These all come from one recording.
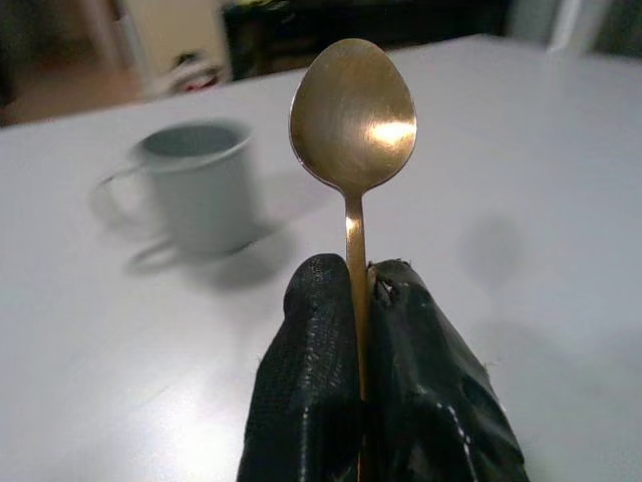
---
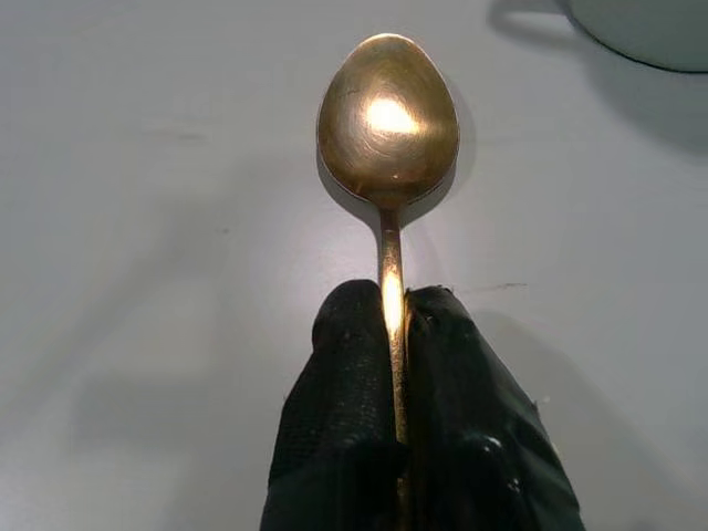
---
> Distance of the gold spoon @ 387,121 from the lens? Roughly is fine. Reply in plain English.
The gold spoon @ 387,121 sits 0.12 m from the camera.
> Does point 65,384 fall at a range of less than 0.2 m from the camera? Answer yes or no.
Yes
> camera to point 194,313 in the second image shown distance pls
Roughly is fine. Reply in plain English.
From the lens, point 194,313 in the second image shown is about 0.12 m away.
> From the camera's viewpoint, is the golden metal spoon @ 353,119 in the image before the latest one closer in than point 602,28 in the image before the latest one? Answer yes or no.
Yes
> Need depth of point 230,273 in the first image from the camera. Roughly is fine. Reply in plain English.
The distance between the camera and point 230,273 in the first image comes out to 0.29 m.
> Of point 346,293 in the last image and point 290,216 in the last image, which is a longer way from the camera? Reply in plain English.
Looking at point 346,293 in the last image and point 290,216 in the last image, the one further back is point 290,216 in the last image.
